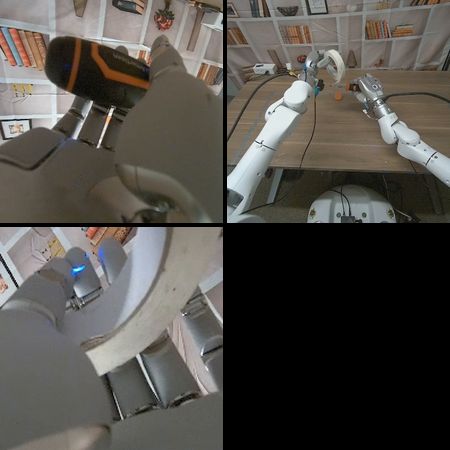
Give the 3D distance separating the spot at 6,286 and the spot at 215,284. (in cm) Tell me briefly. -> Somewhere around 45.4 centimeters.
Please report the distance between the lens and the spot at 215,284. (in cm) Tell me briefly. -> Around 46.6 centimeters.
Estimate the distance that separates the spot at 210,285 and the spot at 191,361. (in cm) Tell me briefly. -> The distance is about 12.9 centimeters.
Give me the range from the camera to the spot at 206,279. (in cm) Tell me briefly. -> That's 47.0 centimeters.
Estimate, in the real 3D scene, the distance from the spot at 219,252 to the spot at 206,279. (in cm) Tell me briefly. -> Straight line: 4.8 centimeters.
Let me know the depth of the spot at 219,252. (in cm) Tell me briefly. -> It's about 47.0 centimeters away.
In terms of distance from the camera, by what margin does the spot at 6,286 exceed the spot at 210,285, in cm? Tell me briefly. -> I'd say 12.1 centimeters.
